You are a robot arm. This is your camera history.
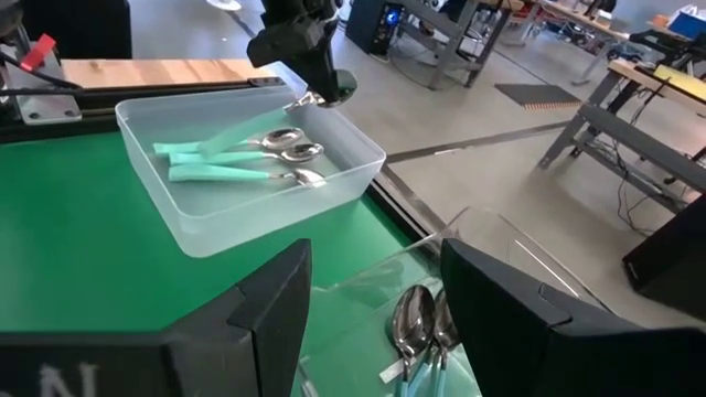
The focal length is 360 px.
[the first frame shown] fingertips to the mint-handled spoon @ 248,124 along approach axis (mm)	382
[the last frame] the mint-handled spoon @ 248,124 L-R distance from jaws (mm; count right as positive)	-147
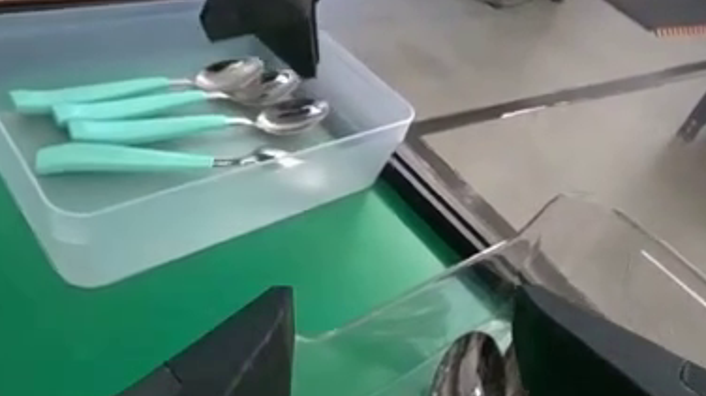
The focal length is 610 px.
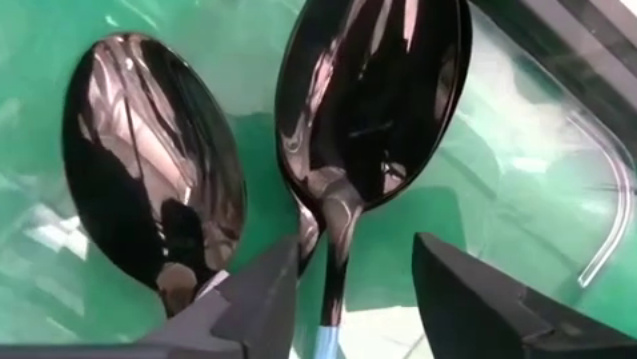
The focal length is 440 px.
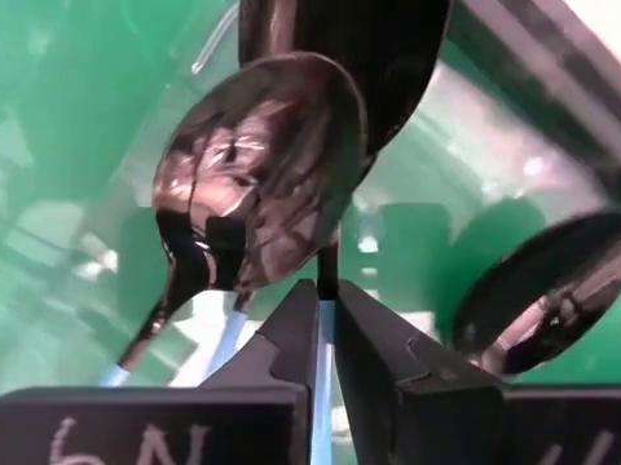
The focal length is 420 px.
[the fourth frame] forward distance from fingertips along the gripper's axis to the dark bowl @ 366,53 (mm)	11
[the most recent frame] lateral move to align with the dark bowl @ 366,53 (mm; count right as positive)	+7
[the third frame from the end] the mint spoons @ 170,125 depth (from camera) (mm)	435
